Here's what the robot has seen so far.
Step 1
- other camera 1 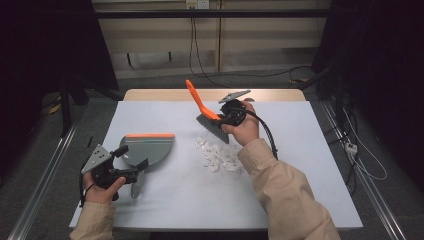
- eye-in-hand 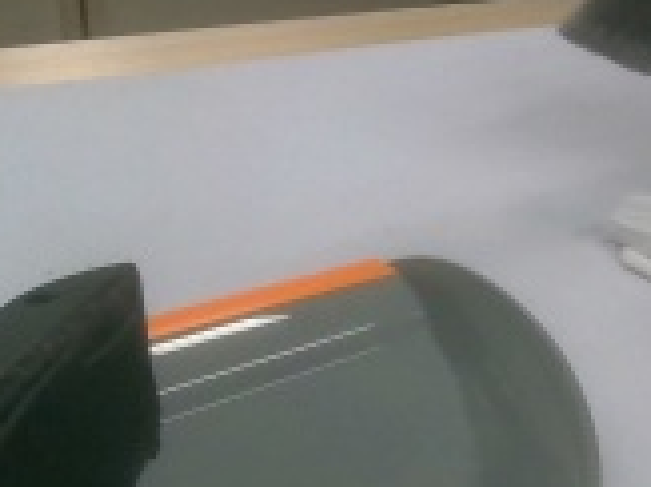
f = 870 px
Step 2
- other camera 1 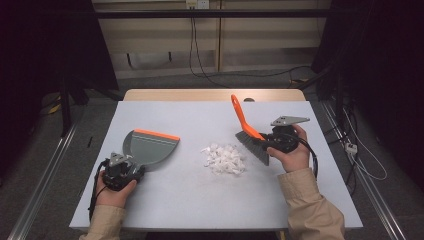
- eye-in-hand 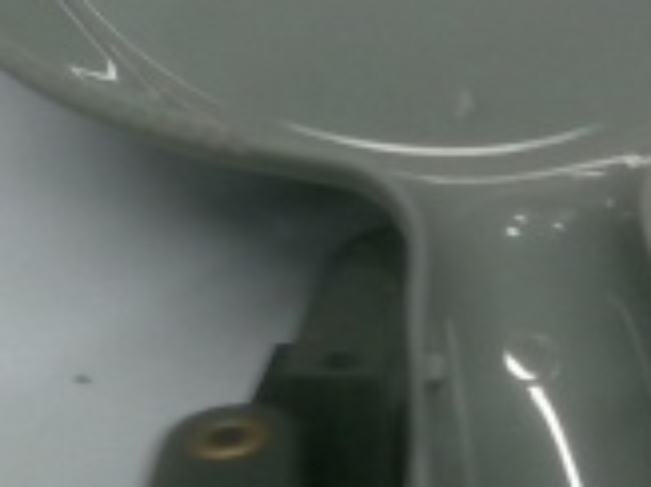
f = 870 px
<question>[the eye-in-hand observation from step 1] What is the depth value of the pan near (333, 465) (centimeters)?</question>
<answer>21.4 cm</answer>
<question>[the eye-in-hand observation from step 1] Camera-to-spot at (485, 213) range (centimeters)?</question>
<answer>32.1 cm</answer>
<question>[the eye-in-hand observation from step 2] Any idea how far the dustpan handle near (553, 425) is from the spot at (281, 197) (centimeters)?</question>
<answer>5.0 cm</answer>
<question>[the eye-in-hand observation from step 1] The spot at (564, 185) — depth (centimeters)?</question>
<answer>34.2 cm</answer>
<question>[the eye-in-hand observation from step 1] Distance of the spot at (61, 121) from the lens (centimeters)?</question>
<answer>36.6 cm</answer>
